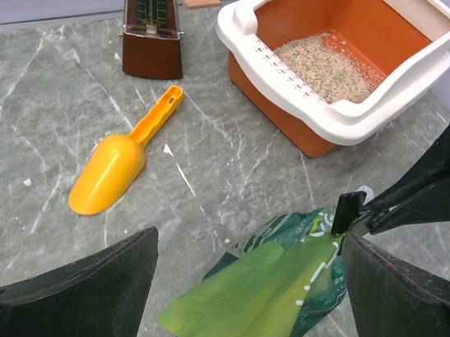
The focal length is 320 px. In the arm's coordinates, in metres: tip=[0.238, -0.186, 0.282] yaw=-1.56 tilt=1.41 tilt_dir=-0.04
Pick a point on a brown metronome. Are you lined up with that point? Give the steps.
Brown metronome: pixel (150, 29)
Going straight down, the gripper lands at: (210, 298)
Offset right in the image ≈ -0.115 m
Offset up in the image ≈ 0.385 m
Image right, in the arm's axes = (cos(yaw), sin(yaw)) = (cos(-1.56), sin(-1.56)) = (0.011, -1.000)
Image up, in the arm's axes = (-sin(yaw), cos(yaw)) = (1.000, 0.011)
Move = offset right × image right + offset up × image up = -0.115 × (0.011, -1.000) + 0.385 × (1.000, 0.011) = (0.384, 0.119) m
Goal = tip + move = (0.238, -0.186) + (0.384, 0.119) = (0.622, -0.067) m
Distance to move = √(0.384² + 0.119²) = 0.402 m
Lined up (within 0.02 m)? 0.402 ≥ 0.02, so no
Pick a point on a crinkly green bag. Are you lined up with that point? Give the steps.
Crinkly green bag: pixel (238, 324)
Going straight down, the gripper lands at: (210, 298)
Offset right in the image ≈ 0.018 m
Offset up in the image ≈ -0.022 m
Image right, in the arm's axes = (cos(yaw), sin(yaw)) = (cos(-1.56), sin(-1.56)) = (0.011, -1.000)
Image up, in the arm's axes = (-sin(yaw), cos(yaw)) = (1.000, 0.011)
Move = offset right × image right + offset up × image up = 0.018 × (0.011, -1.000) + (-0.022) × (1.000, 0.011) = (-0.022, -0.018) m
Goal = tip + move = (0.238, -0.186) + (-0.022, -0.018) = (0.216, -0.204) m
Distance to move = √((-0.022)² + (-0.018)²) = 0.028 m
Lined up (within 0.02 m)? 0.028 ≥ 0.02, so no
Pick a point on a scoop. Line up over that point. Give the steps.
Scoop: pixel (118, 160)
Going straight down, the gripper lands at: (210, 298)
Offset right in the image ≈ -0.119 m
Offset up in the image ≈ 0.183 m
Image right, in the arm's axes = (cos(yaw), sin(yaw)) = (cos(-1.56), sin(-1.56)) = (0.011, -1.000)
Image up, in the arm's axes = (-sin(yaw), cos(yaw)) = (1.000, 0.011)
Move = offset right × image right + offset up × image up = -0.119 × (0.011, -1.000) + 0.183 × (1.000, 0.011) = (0.182, 0.121) m
Goal = tip + move = (0.238, -0.186) + (0.182, 0.121) = (0.420, -0.065) m
Distance to move = √(0.182² + 0.121²) = 0.219 m
Lined up to begin with (within 0.02 m)? 0.219 ≥ 0.02, so no
